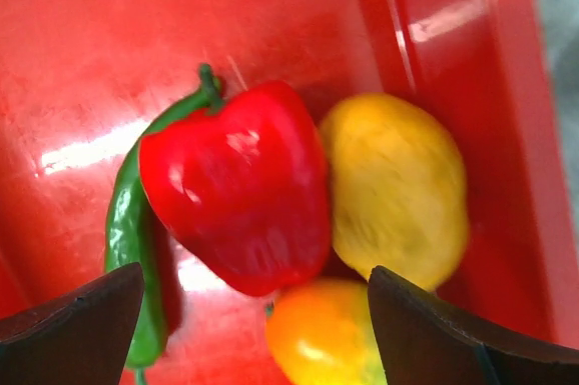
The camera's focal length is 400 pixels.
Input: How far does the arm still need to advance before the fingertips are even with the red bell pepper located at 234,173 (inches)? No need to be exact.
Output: About 1 inch.
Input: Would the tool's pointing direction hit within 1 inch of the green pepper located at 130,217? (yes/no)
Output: No.
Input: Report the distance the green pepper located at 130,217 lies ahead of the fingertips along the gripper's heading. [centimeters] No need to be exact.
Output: About 5 centimeters.
